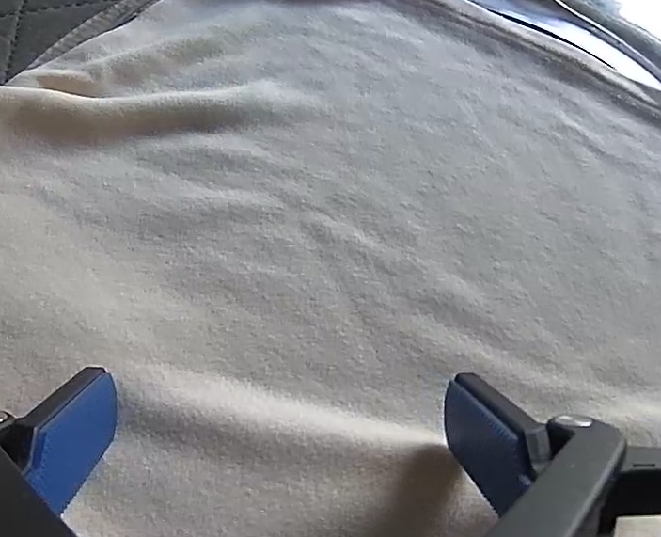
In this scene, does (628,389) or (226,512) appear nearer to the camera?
(226,512)

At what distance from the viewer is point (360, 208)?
0.719 feet

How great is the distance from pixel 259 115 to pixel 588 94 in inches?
5.41

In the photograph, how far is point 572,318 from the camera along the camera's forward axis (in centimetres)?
19.7

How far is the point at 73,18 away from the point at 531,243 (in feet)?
0.698

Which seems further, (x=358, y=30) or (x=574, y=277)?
(x=358, y=30)

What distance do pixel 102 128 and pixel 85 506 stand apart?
0.440 feet

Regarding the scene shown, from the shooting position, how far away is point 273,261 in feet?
0.663

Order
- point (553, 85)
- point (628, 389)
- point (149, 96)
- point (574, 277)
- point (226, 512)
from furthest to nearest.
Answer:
point (553, 85) → point (149, 96) → point (574, 277) → point (628, 389) → point (226, 512)

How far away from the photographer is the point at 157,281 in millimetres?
193

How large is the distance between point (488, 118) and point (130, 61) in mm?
138

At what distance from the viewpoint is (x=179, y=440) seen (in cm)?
16.1

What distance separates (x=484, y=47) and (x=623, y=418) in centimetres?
17.5

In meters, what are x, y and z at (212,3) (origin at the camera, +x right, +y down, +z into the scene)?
(-0.051, -0.116, 0.289)

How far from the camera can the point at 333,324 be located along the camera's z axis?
18.9 centimetres

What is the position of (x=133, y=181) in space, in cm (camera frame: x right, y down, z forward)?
(-6.3, -2.7, 21.7)

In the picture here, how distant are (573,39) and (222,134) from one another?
0.576 ft

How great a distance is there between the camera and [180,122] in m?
0.237

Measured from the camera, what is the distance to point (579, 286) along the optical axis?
0.675ft

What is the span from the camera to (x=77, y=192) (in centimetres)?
21.1

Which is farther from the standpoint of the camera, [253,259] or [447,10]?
[447,10]

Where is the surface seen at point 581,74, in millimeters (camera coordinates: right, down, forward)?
(110, -82, 281)

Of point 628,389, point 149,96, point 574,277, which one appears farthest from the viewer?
point 149,96
